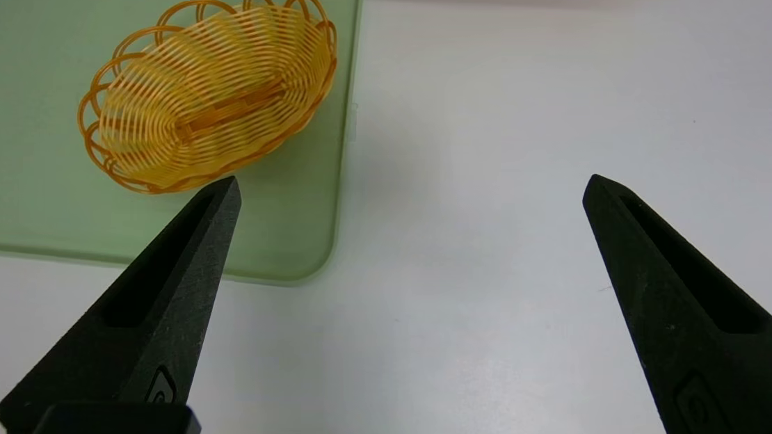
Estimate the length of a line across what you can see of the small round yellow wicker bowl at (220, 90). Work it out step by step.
Actual size: about 18.2 cm
Opposite edges: (87, 150), (330, 22)
Size in pixels = sqrt((330 - 87)^2 + (150 - 22)^2) = 275 px
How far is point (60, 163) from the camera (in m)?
0.35
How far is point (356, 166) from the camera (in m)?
0.34
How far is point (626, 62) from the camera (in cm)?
33.6
